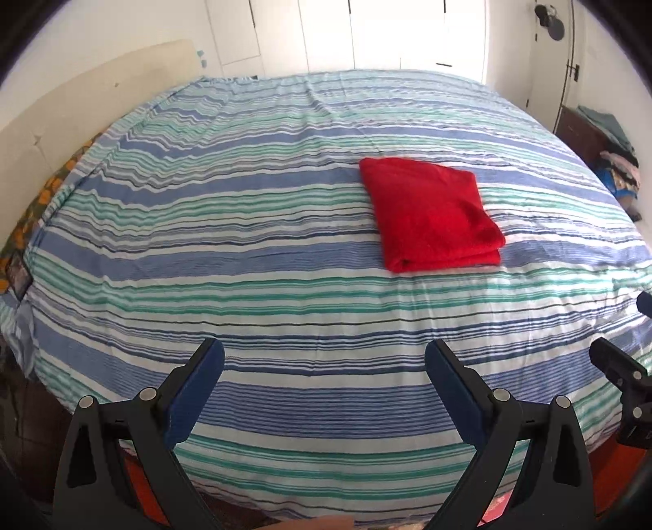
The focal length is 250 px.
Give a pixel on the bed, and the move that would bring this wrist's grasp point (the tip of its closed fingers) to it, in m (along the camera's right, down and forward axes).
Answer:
(285, 309), offset (-0.045, 0.012, 0.168)

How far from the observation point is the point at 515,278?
284mm

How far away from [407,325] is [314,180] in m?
0.321

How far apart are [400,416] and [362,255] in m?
0.211

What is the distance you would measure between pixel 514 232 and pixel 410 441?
0.364m

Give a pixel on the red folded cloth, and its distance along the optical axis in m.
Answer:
[431, 215], 0.323 m

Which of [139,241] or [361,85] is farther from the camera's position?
[361,85]

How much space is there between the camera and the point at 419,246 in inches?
12.02

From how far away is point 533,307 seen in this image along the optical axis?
25.0cm

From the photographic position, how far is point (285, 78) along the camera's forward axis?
1.131 meters

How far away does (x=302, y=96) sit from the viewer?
2.818ft

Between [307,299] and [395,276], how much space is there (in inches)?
4.52

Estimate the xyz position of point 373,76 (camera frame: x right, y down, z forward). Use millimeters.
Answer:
(257, -994, 984)

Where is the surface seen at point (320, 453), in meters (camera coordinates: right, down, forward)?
(-0.002, 0.172, 0.192)

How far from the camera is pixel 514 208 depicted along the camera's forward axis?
368mm

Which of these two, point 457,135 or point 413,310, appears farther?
point 457,135

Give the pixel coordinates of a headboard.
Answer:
(82,102)

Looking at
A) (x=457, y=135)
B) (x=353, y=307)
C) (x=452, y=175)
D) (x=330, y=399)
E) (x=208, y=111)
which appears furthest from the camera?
(x=208, y=111)

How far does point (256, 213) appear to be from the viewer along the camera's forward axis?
41.7 centimetres

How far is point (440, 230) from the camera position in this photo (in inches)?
12.26
